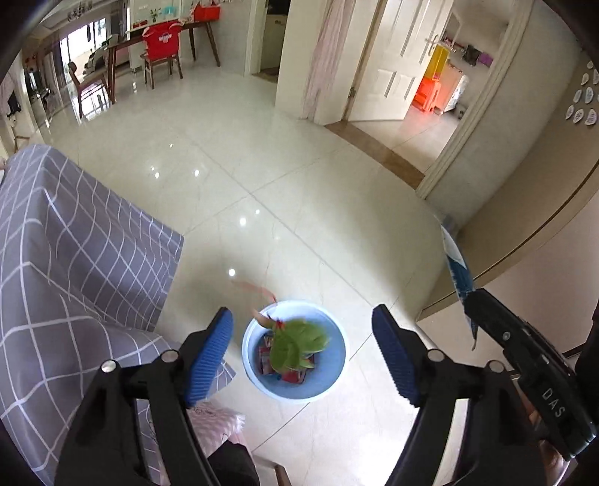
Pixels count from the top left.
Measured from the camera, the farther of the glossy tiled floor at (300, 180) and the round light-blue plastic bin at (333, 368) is the glossy tiled floor.
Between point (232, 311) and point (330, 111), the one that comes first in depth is point (232, 311).
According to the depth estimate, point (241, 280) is 79.5 cm from the camera.
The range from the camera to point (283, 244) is 89.8 cm.
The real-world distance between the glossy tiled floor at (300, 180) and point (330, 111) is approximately 70.7 cm.
